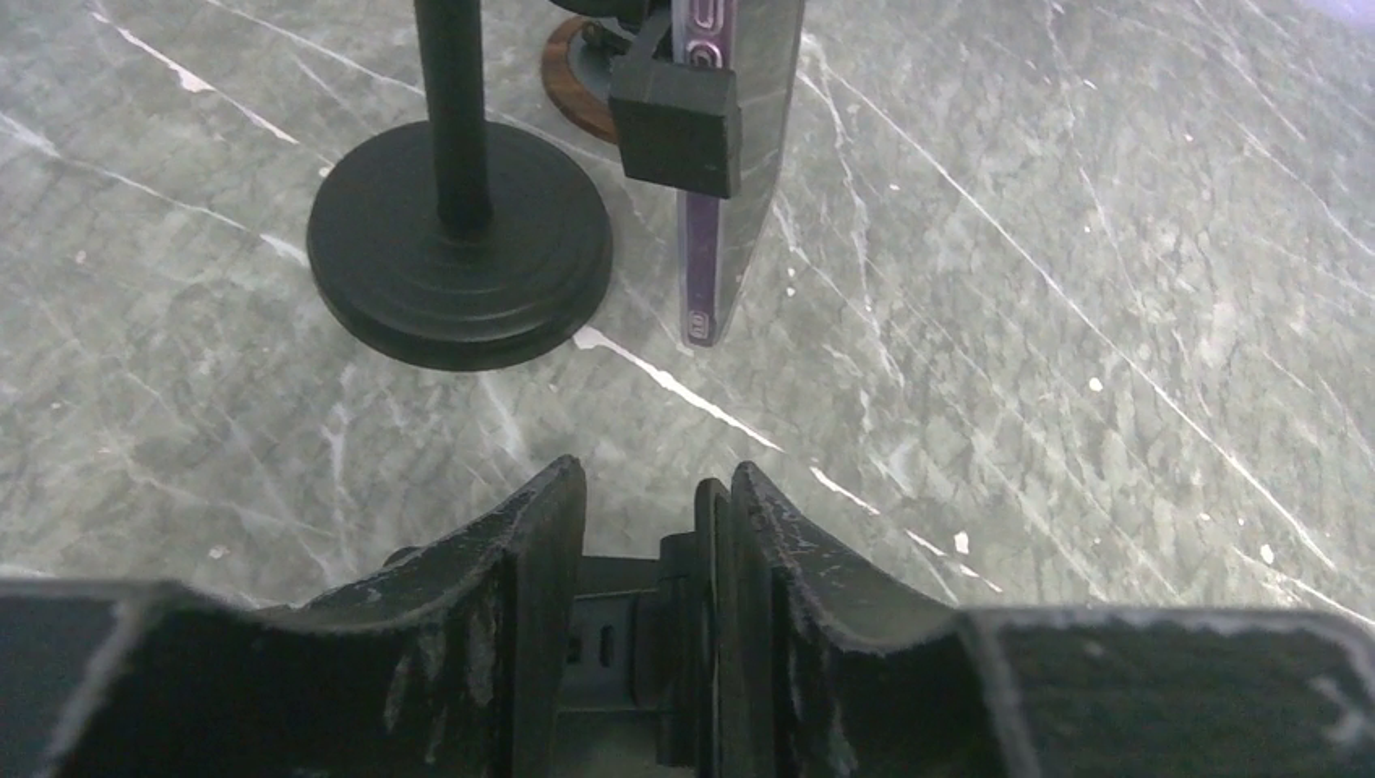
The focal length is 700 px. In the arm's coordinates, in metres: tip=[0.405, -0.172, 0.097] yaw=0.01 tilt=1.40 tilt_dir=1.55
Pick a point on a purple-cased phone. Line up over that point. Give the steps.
Purple-cased phone: pixel (732, 33)
Going straight down, the gripper lands at: (614, 580)
Gap right in the image: about 0.002 m
Gap up in the image: about 0.053 m
Image right, in the arm's axes = (cos(yaw), sin(yaw)) = (cos(0.01), sin(0.01)) = (1.000, 0.010)
Image up, in the arm's axes = (-sin(yaw), cos(yaw)) = (-0.010, 1.000)
Move = gap right * image right + gap up * image up = 0.002 * (1.000, 0.010) + 0.053 * (-0.010, 1.000) = (0.001, 0.053) m
Target = tip + move = (0.405, -0.172) + (0.001, 0.053) = (0.406, -0.119) m
Distance to move = sqrt(0.001^2 + 0.053^2) = 0.053 m
Lined up before moving (within 0.02 m)? 0.053 >= 0.02, so no
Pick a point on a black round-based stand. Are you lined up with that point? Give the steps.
Black round-based stand: pixel (461, 222)
Going straight down, the gripper lands at: (614, 580)
Gap right in the image: about -0.065 m
Gap up in the image: about 0.120 m
Image right, in the arm's axes = (cos(yaw), sin(yaw)) = (cos(0.01), sin(0.01)) = (1.000, 0.010)
Image up, in the arm's axes = (-sin(yaw), cos(yaw)) = (-0.010, 1.000)
Move = gap right * image right + gap up * image up = -0.065 * (1.000, 0.010) + 0.120 * (-0.010, 1.000) = (-0.066, 0.119) m
Target = tip + move = (0.405, -0.172) + (-0.066, 0.119) = (0.339, -0.053) m
Distance to move = sqrt((-0.066)^2 + 0.119^2) = 0.136 m
Lined up (within 0.02 m)? 0.136 >= 0.02, so no
